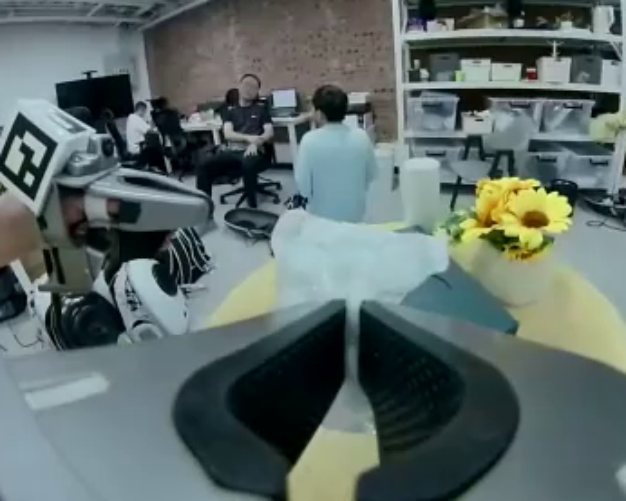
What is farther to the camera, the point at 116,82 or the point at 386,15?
the point at 116,82

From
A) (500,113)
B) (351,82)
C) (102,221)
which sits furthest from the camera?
(351,82)

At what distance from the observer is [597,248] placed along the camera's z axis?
4.208 ft

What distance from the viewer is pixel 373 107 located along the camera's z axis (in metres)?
2.697

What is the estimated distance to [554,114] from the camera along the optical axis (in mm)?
1483

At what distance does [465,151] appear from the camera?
1.732 meters

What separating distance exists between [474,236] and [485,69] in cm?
215.7

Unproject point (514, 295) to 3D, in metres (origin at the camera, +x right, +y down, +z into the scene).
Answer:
(0.278, 0.080, 0.336)

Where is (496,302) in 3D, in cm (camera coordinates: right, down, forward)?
(20.3, 7.0, 27.8)

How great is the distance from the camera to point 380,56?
2344 millimetres

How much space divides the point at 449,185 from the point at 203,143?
3668mm

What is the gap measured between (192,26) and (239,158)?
9.822 feet

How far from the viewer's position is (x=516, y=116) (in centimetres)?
158.6

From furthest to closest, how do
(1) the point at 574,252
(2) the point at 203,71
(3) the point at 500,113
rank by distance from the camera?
(2) the point at 203,71
(3) the point at 500,113
(1) the point at 574,252

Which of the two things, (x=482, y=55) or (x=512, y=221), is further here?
(x=482, y=55)

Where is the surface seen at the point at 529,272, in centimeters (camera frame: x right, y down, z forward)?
(28.7, 4.6, 31.3)

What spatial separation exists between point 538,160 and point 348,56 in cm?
223.6

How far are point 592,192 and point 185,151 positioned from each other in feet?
15.552

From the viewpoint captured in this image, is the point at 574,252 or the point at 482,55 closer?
the point at 574,252

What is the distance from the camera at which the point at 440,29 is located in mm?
1602

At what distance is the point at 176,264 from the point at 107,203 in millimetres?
1466

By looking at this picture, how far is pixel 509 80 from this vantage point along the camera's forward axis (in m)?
1.513

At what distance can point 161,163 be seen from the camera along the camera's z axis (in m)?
4.003
